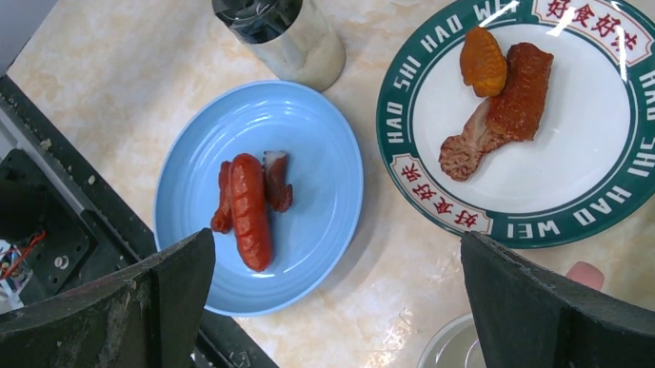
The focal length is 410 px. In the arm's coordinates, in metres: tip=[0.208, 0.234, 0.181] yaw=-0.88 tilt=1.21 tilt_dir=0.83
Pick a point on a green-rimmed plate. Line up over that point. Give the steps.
Green-rimmed plate: pixel (556, 186)
Spot straight below the gripper: (419, 281)
Error right in the image ≈ 0.098 m
Error up in the image ≈ 0.059 m
Image right, in the arm's axes = (cos(yaw), sin(yaw)) = (cos(-0.88), sin(-0.88)) = (0.637, -0.771)
Image up, in the arm's axes = (-sin(yaw), cos(yaw)) = (0.771, 0.637)
Move = error right × image right + error up × image up = 0.098 × (0.637, -0.771) + 0.059 × (0.771, 0.637) = (0.108, -0.038) m
New position = tip + move = (0.208, 0.234) + (0.108, -0.038) = (0.316, 0.196) m
Length of the move = √(0.108² + (-0.038)²) = 0.114 m
Lined up already (within 0.02 m)? 0.114 ≥ 0.02, so no
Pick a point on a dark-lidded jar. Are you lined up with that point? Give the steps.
Dark-lidded jar: pixel (267, 10)
Spot straight below the gripper: (419, 281)
Error right in the image ≈ -0.073 m
Error up in the image ≈ 0.169 m
Image right, in the arm's axes = (cos(yaw), sin(yaw)) = (cos(-0.88), sin(-0.88)) = (0.637, -0.771)
Image up, in the arm's axes = (-sin(yaw), cos(yaw)) = (0.771, 0.637)
Move = error right × image right + error up × image up = -0.073 × (0.637, -0.771) + 0.169 × (0.771, 0.637) = (0.084, 0.164) m
New position = tip + move = (0.208, 0.234) + (0.084, 0.164) = (0.292, 0.398) m
Length of the move = √(0.084² + 0.164²) = 0.184 m
Lined up (within 0.02 m)? 0.184 ≥ 0.02, so no
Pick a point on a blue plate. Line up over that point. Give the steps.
Blue plate: pixel (270, 115)
Spot straight below the gripper: (419, 281)
Error right in the image ≈ -0.124 m
Error up in the image ≈ 0.148 m
Image right, in the arm's axes = (cos(yaw), sin(yaw)) = (cos(-0.88), sin(-0.88)) = (0.637, -0.771)
Image up, in the arm's axes = (-sin(yaw), cos(yaw)) = (0.771, 0.637)
Move = error right × image right + error up × image up = -0.124 × (0.637, -0.771) + 0.148 × (0.771, 0.637) = (0.035, 0.190) m
New position = tip + move = (0.208, 0.234) + (0.035, 0.190) = (0.243, 0.424) m
Length of the move = √(0.035² + 0.190²) = 0.193 m
Lined up already (within 0.02 m)? 0.193 ≥ 0.02, so no
